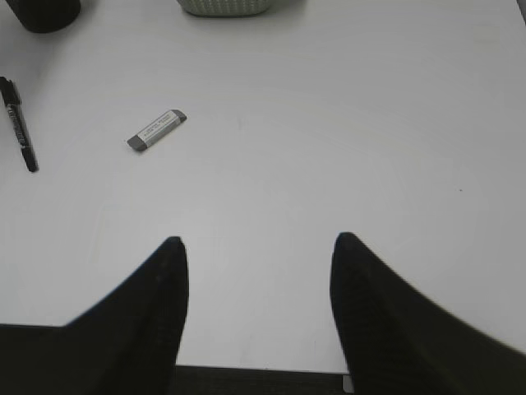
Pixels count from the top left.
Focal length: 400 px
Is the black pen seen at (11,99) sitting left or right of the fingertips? Left.
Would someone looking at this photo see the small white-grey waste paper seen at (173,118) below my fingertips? No.
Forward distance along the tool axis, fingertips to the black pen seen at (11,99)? 34.9 centimeters.
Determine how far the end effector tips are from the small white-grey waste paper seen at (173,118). 32.2 centimeters.
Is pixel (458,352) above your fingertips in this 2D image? No.
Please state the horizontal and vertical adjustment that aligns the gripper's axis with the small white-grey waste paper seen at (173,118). 8.5 centimeters left and 3.9 centimeters down.
